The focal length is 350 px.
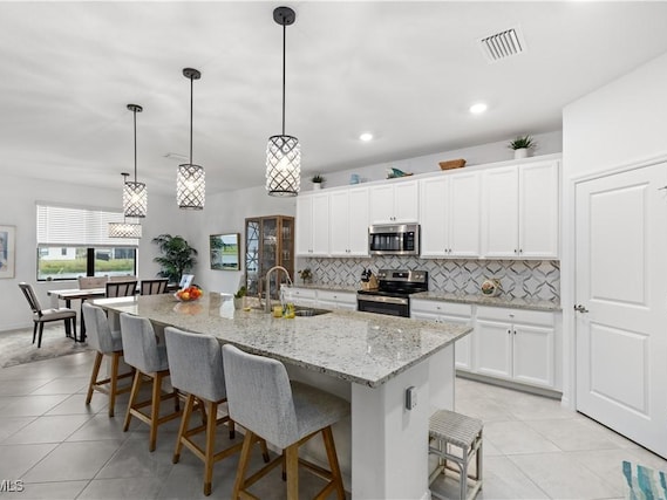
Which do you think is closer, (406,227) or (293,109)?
(293,109)

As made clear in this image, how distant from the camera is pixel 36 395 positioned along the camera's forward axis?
3.22 meters

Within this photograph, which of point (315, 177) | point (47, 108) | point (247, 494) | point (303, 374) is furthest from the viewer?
point (315, 177)

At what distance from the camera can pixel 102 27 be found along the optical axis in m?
2.04

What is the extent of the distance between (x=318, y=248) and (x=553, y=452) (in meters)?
3.73

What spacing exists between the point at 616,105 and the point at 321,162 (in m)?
3.34

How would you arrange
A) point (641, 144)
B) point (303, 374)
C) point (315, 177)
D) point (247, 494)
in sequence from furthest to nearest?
point (315, 177), point (641, 144), point (303, 374), point (247, 494)

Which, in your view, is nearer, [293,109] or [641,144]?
[641,144]

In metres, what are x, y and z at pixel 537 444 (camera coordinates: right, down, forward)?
(1.48, 1.42, 2.59)

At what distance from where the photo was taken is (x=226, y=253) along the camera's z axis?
7.36 meters

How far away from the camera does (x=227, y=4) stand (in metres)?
1.88

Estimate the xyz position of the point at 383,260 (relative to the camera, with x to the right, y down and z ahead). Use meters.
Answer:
(0.72, 0.15, 5.06)

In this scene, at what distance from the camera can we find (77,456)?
2.26 metres

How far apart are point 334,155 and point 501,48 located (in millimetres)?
2684

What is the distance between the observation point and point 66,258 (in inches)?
253

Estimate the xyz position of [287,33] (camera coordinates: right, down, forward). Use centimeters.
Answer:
(-29, -135, 215)

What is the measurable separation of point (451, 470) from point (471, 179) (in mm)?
2985

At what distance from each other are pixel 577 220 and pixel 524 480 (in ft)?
7.11

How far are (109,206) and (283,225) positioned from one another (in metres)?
3.92

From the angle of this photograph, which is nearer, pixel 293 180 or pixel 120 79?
pixel 293 180

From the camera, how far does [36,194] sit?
6036mm

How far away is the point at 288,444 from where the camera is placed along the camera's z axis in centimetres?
150

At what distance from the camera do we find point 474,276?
4328 millimetres
